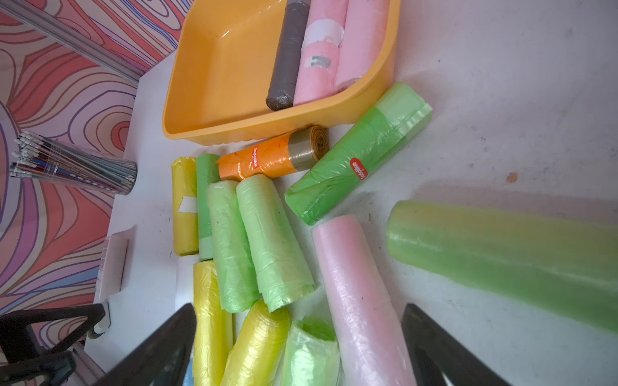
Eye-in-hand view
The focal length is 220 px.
Right now, the pink plastic roll at (368,327) is 97 mm from the gripper tips.
The Euclidean distance from the gripper fingertips to the green roll at (397,117) is 163 mm.
Straight-line range from the fingertips to the dark grey roll at (280,98): 229 mm.
